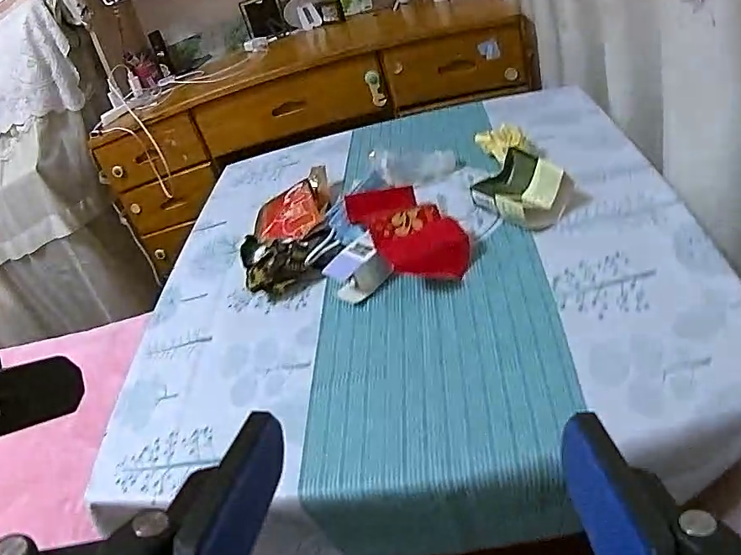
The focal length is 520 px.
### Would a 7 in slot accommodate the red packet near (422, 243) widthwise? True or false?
true

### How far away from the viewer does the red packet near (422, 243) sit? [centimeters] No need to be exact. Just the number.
52

